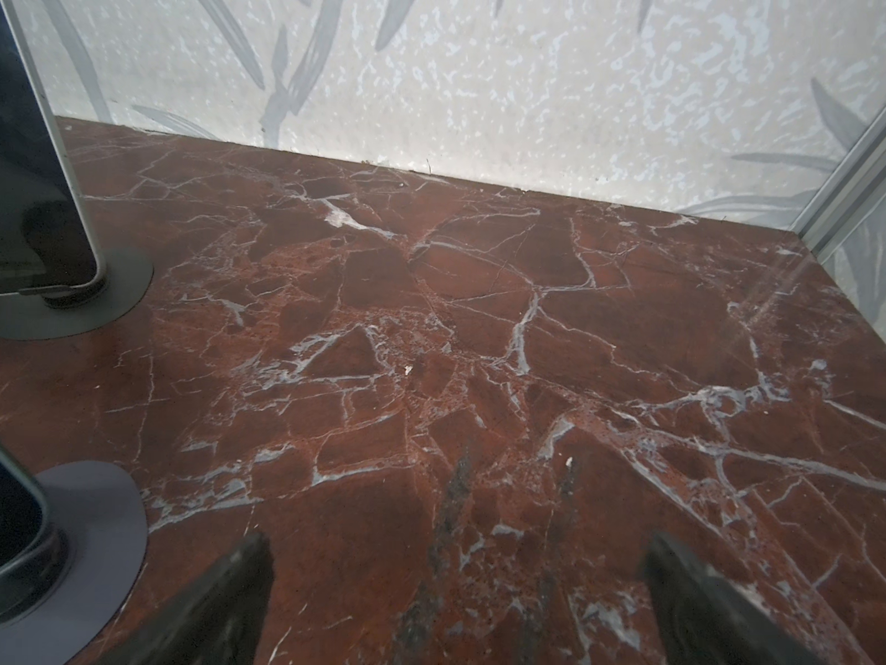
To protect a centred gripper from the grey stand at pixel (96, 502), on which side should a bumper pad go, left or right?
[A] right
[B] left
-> [B]
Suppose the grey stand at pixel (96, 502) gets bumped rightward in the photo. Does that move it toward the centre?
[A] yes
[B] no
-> [A]
